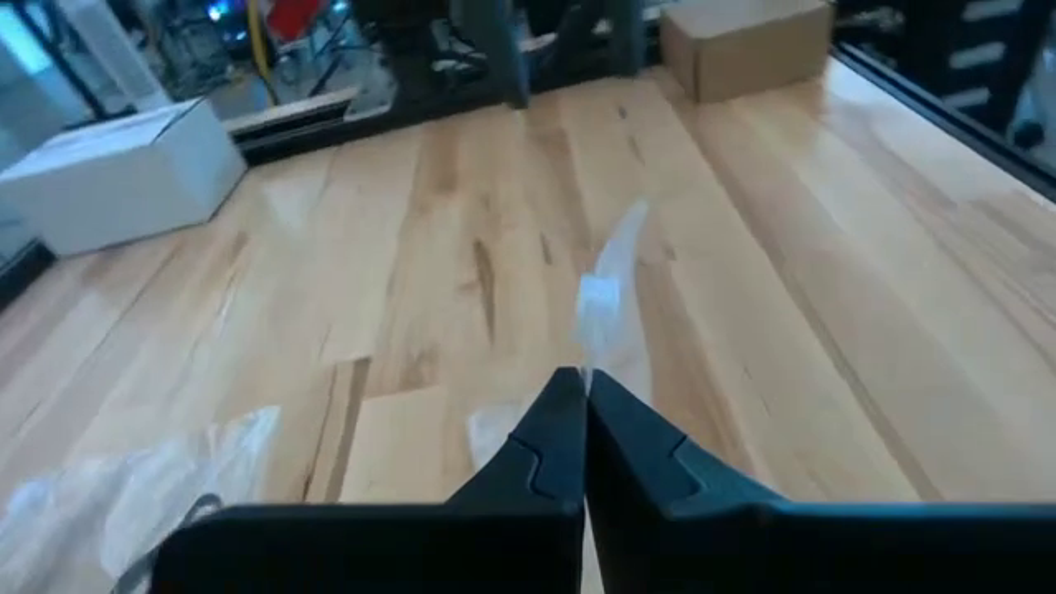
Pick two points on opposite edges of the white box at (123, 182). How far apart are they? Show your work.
Actual size ≈ 10.8 cm
Edge pixels: (108, 123), (137, 237)
Size in pixels = √((137 - 108)² + (237 - 123)²) = 118 px
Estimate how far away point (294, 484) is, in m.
0.245
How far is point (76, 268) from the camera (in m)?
0.474
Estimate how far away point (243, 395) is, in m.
0.299
